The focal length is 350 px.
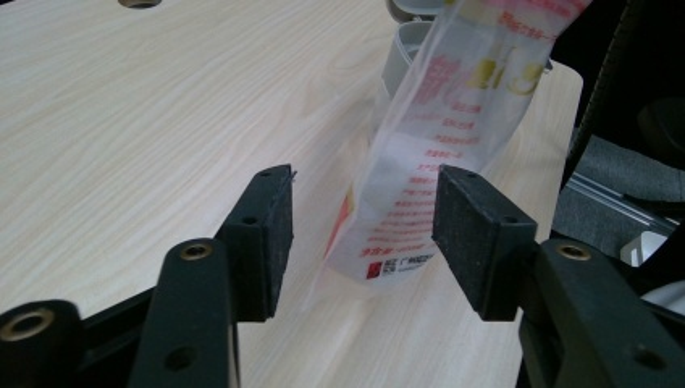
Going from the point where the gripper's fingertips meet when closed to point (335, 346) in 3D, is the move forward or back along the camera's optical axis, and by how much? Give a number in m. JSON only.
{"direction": "forward", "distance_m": 0.113}

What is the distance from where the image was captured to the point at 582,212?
1135 mm

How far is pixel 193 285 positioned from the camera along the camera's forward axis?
0.210 feet

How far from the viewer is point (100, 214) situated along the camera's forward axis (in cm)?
25.1

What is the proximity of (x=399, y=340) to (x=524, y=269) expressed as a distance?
0.549 feet

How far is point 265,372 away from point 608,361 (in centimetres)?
19.7

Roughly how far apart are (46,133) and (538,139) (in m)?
0.46

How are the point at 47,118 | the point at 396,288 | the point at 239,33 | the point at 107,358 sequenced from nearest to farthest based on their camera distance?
1. the point at 107,358
2. the point at 396,288
3. the point at 47,118
4. the point at 239,33

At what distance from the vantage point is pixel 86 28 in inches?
14.76

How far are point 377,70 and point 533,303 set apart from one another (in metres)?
0.36

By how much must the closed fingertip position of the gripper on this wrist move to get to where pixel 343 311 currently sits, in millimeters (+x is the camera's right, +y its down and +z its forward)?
(-4, 83, 126)

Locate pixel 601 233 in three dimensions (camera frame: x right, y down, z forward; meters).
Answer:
(0.816, 0.124, 1.094)

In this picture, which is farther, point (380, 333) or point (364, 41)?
point (364, 41)

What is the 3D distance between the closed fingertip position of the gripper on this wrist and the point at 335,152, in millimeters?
212

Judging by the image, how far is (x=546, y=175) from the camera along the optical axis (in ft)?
1.10

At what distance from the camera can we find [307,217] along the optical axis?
27.3 centimetres

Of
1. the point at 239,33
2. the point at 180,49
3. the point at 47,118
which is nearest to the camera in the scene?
the point at 47,118

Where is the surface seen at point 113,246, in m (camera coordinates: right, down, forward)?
(-0.156, 0.036, 0.239)

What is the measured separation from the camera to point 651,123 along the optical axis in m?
0.34

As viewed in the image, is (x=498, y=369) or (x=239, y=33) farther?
(x=239, y=33)

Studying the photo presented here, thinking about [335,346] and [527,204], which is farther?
[527,204]

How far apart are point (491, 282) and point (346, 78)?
0.34 meters

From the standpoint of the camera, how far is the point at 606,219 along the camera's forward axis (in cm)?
113.4

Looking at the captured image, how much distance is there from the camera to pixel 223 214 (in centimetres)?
26.5

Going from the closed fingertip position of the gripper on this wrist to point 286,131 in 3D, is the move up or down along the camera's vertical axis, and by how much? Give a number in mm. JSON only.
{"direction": "up", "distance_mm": 53}

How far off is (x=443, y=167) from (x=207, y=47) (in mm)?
357

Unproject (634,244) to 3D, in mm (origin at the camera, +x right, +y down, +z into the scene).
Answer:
(851, 148, 1015)
